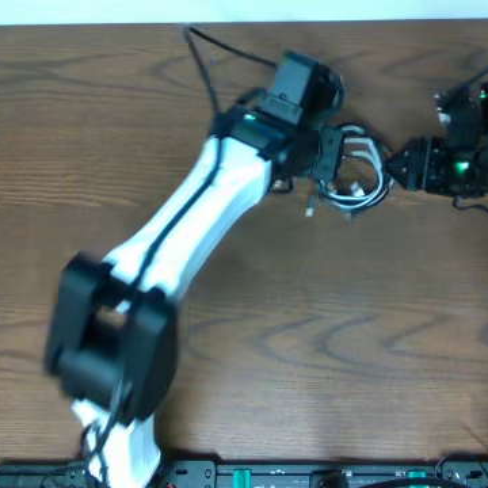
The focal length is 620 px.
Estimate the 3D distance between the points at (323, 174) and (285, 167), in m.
0.160
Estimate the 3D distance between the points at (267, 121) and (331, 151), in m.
0.169
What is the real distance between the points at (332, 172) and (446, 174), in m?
0.137
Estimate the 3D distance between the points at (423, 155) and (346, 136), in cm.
10.1
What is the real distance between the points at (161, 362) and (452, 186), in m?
0.440
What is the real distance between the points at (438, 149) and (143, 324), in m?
0.450
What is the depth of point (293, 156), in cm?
62.0
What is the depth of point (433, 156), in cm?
74.7
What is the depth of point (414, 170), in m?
0.763
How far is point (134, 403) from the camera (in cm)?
48.8
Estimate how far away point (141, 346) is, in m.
0.466
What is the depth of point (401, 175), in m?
0.793
